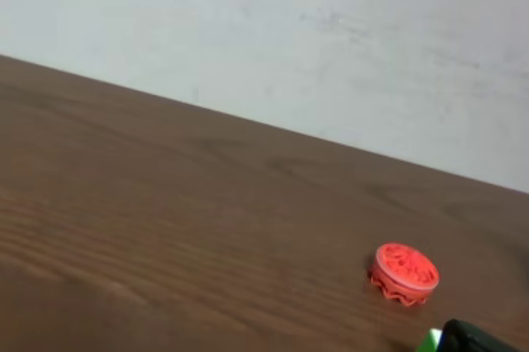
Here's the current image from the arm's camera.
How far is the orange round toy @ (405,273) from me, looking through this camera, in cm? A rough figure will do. Maybe 38 centimetres.
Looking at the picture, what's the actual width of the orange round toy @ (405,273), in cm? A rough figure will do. roughly 5 centimetres
